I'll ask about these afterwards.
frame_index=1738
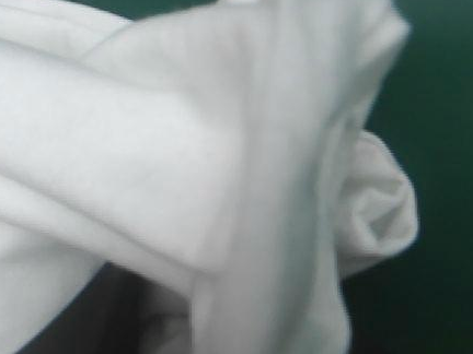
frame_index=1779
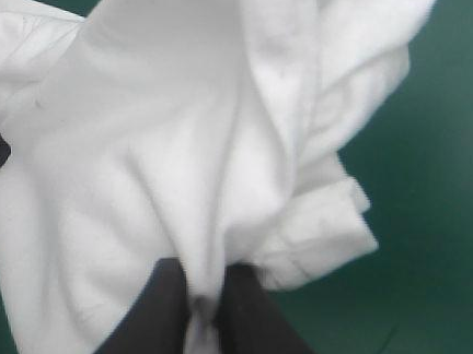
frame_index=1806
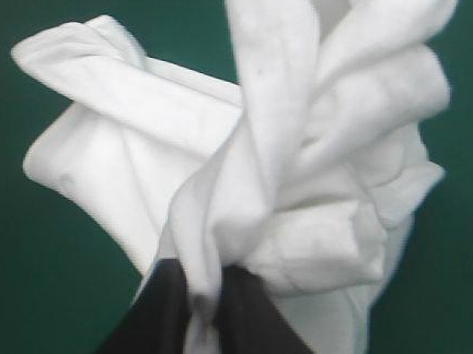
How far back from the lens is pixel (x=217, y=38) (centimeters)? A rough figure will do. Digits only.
41

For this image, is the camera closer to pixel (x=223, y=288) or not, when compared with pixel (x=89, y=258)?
yes

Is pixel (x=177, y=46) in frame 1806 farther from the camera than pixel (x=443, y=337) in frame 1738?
yes

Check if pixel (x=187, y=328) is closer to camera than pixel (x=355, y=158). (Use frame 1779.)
yes

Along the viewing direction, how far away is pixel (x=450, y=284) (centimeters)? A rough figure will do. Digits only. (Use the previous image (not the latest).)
25

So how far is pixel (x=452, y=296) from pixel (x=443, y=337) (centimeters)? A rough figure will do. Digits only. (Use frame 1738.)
1

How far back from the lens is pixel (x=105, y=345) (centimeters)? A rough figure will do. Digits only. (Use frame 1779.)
8

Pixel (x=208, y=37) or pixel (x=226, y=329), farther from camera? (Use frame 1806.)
pixel (x=208, y=37)

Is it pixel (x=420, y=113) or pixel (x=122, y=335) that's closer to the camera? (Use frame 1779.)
pixel (x=122, y=335)

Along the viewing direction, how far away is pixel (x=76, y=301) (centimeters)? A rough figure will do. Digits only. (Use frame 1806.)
42

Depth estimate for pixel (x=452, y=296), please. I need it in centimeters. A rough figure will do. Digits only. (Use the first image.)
11

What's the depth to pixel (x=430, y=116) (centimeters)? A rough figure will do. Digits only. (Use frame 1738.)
10

